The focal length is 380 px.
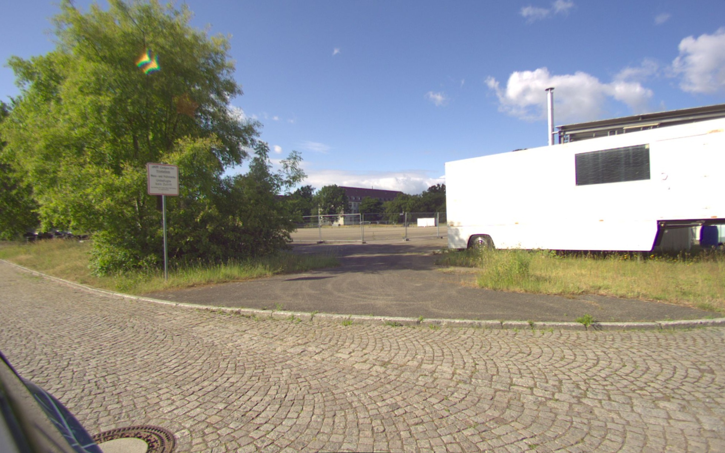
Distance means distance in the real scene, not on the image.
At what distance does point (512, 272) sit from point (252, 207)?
369 inches

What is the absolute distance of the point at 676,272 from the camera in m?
8.99

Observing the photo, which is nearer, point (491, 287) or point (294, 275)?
point (491, 287)

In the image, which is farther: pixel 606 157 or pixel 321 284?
pixel 606 157

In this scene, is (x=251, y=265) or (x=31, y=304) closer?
(x=31, y=304)

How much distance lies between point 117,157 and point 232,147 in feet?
10.6

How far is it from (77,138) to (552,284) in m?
13.1

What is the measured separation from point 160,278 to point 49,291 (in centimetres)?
324

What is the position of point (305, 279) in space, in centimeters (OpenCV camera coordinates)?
(-138, 141, 1001)

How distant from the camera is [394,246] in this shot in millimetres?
23419

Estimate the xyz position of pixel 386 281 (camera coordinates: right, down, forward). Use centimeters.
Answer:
(76, 138, 956)

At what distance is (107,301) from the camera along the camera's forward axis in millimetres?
8218

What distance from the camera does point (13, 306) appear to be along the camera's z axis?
775 centimetres

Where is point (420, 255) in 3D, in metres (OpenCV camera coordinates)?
(2.87, 1.33, 16.94)

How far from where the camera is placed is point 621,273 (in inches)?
345

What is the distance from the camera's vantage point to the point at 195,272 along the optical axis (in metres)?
10.3

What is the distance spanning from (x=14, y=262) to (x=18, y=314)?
621 inches

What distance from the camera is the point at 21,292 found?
9778 millimetres

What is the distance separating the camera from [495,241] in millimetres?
13327

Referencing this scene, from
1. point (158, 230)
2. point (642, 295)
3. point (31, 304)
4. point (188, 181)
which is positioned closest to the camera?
point (642, 295)

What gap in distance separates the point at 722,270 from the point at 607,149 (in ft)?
13.5

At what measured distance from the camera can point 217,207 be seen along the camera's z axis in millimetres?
12884

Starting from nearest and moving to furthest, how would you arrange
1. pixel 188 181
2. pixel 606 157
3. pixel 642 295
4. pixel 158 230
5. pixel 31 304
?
pixel 642 295 < pixel 31 304 < pixel 158 230 < pixel 188 181 < pixel 606 157
